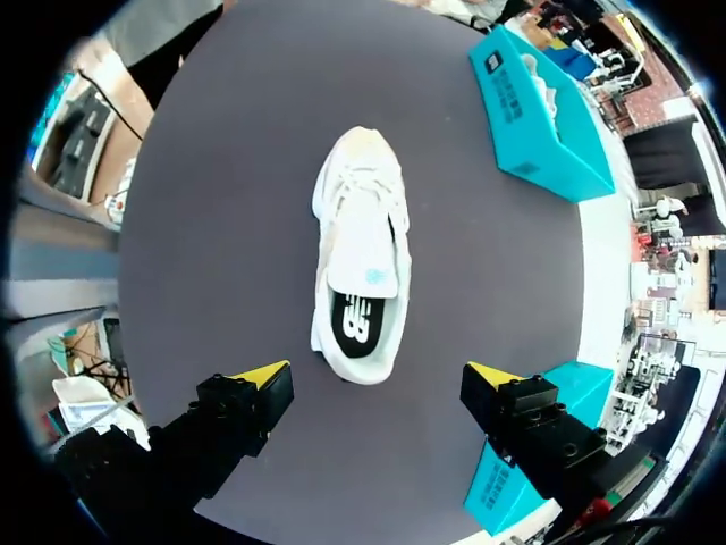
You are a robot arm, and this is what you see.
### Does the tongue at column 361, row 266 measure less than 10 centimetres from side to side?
yes

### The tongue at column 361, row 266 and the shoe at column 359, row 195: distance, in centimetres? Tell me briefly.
Estimated: 6.6 centimetres.

